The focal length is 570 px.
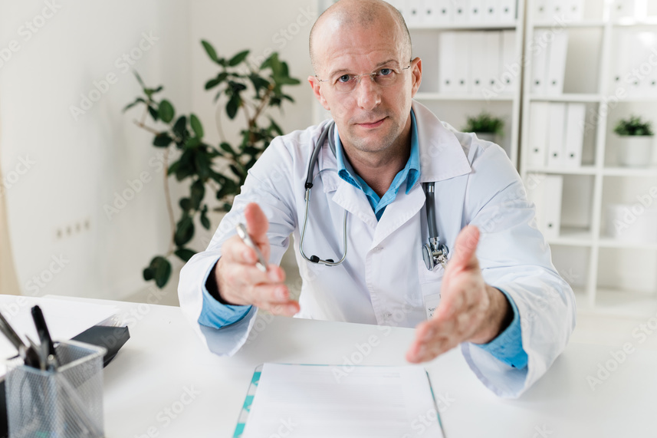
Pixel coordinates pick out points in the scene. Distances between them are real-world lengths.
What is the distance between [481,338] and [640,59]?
8.12 ft

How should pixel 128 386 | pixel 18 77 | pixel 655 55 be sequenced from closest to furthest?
1. pixel 128 386
2. pixel 18 77
3. pixel 655 55

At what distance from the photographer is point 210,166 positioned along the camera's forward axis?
284 cm

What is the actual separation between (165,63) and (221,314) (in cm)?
262

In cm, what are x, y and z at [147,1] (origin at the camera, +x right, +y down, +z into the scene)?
(-100, -120, 307)

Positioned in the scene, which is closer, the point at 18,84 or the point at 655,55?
the point at 18,84

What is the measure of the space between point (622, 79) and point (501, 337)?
7.88 feet

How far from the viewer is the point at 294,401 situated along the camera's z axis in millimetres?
849

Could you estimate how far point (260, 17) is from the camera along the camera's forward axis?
338cm

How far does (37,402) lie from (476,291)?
22.6 inches

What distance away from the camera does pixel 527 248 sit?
1132 millimetres

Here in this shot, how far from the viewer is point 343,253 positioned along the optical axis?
1390 millimetres

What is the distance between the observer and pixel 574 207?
3.20m

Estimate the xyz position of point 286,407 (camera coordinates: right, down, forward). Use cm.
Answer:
(-6, 27, 83)

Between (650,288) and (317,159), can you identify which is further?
(650,288)

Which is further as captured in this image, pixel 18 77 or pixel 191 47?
pixel 191 47

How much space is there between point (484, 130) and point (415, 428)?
235cm

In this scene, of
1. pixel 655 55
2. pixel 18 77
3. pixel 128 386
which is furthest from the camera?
pixel 655 55

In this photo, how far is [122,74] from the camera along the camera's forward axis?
2887 millimetres

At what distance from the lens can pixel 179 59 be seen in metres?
3.43

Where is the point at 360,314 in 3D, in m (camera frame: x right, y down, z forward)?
(0.08, 0.24, 1.42)

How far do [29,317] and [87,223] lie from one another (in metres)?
1.85

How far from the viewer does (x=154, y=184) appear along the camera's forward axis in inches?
130
